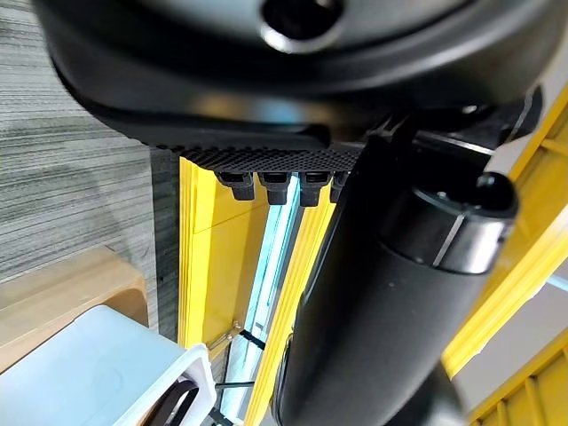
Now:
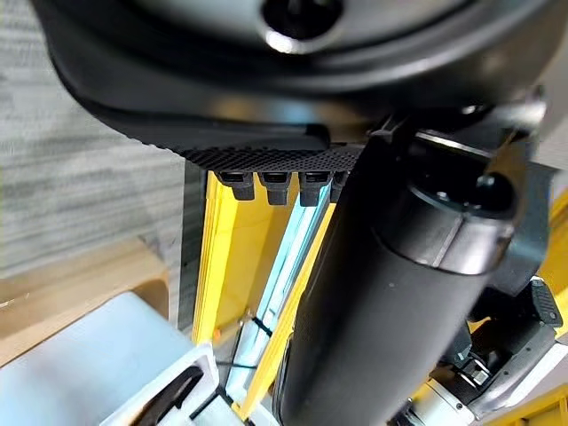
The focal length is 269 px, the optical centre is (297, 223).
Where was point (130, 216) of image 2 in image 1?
[94, 223]
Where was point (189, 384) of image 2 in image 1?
[185, 401]
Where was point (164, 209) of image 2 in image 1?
[132, 213]
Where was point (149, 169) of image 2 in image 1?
[112, 167]
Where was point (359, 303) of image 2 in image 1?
on the gripper
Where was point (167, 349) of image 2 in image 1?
[155, 357]
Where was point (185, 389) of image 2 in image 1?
[181, 406]
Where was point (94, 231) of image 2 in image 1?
[53, 242]
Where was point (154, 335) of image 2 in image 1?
[138, 344]
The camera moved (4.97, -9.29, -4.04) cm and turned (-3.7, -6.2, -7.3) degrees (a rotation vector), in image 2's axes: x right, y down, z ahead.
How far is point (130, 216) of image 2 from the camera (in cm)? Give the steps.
In image 1: (94, 223)
Lens distortion: small
Corrected for the turn = (94, 223) rotated by (3.7, 6.2, 7.3) degrees = (138, 184)
Disparity in y = 184 - 216 = -32 px
Pixels from centre = 184 - 223 = -39 px
Depth = (focal length · move down - pixels from centre · move ahead) / disparity = (269 · (-9.29) - (-39) · (-4.04)) / (-32) = (-2499.01 - 157.56) / (-32) = -2656.57 / (-32) = 83.0 cm
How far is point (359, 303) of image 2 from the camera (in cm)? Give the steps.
In image 1: it moves with the camera, so can't triangulate
Depth by eye ≈ 6.2 cm
